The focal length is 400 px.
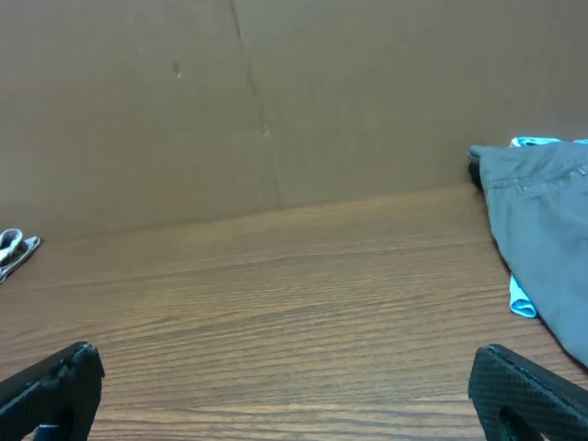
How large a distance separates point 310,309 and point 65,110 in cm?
48.1

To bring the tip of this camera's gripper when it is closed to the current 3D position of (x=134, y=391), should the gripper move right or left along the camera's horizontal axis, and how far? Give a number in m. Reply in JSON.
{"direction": "left", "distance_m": 0.140}

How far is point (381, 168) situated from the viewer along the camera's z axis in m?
0.60

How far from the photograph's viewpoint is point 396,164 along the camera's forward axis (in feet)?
1.96

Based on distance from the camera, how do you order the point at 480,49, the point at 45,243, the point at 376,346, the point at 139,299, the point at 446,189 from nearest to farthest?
the point at 376,346 < the point at 139,299 < the point at 480,49 < the point at 446,189 < the point at 45,243

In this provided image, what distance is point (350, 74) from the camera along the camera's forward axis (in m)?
0.54

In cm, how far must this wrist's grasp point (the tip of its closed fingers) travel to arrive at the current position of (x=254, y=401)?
25.0

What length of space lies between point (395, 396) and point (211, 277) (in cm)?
27.8

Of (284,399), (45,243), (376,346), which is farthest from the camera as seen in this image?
(45,243)

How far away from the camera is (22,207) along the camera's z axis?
2.245ft

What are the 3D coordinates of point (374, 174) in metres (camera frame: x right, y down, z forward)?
(0.122, -0.070, 0.608)

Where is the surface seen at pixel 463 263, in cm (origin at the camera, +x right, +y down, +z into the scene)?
(18.1, 4.6, 42.7)

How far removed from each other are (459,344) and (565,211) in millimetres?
183

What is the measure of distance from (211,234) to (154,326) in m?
0.21

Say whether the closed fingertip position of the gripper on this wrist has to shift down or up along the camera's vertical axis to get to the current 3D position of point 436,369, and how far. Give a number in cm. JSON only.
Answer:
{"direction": "down", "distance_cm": 8.2}

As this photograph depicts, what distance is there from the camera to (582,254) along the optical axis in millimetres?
348

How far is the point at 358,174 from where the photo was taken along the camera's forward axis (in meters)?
0.61

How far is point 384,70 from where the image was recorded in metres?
0.54

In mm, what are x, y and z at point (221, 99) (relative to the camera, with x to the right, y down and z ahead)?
(-105, -174, 569)

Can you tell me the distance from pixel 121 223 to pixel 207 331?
36.6cm

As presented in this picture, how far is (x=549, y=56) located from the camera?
20.57 inches

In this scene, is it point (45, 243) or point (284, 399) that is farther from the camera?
point (45, 243)

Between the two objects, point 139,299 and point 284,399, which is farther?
point 139,299

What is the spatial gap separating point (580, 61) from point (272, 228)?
46.9 cm

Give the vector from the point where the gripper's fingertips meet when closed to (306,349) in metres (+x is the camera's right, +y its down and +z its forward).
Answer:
(0.014, 0.081, 0.262)

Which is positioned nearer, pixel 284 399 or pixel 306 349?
pixel 284 399

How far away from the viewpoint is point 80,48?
1.789ft
